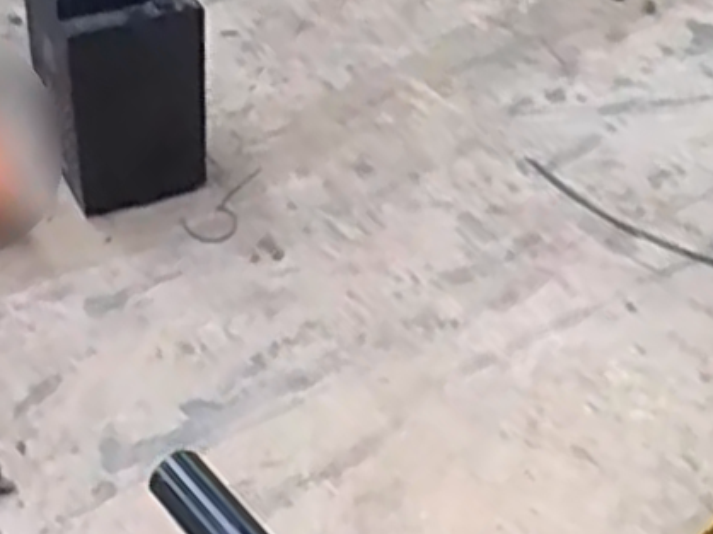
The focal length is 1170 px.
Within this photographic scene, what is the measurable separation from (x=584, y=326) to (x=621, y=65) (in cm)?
56.1

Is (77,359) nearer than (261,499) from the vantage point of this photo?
No

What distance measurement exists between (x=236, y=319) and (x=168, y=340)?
79mm

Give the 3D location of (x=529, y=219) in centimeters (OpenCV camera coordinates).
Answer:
(20.5, -5.7, 142.7)

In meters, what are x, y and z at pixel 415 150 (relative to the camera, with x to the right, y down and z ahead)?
(0.074, -0.148, 1.519)

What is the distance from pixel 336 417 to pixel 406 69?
0.642 metres

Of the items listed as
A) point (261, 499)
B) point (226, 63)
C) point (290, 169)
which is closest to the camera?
point (261, 499)

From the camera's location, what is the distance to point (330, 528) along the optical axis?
104.9 cm

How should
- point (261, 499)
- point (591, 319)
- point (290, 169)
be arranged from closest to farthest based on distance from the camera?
1. point (261, 499)
2. point (591, 319)
3. point (290, 169)

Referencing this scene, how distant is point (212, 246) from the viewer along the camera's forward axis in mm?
1345

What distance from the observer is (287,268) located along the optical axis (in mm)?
1341

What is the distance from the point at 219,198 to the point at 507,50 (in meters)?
0.555

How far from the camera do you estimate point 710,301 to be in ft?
4.448

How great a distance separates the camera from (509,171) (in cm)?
150.2

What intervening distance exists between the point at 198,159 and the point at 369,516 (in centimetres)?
51.2

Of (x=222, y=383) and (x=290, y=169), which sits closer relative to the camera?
(x=222, y=383)

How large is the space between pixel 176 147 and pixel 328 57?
1.262 feet

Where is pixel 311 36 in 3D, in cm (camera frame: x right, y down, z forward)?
(-6.6, -33.2, 170.3)

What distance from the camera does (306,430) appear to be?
115.6 centimetres

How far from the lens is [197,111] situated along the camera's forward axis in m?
1.353

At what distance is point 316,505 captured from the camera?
1.080 metres

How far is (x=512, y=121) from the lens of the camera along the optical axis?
1596mm
